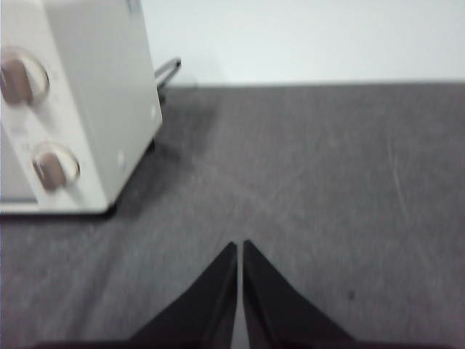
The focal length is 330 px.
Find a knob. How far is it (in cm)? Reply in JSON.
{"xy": [55, 165], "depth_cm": 26.1}
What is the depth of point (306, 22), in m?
0.61
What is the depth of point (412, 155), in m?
0.42
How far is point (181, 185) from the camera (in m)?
0.38
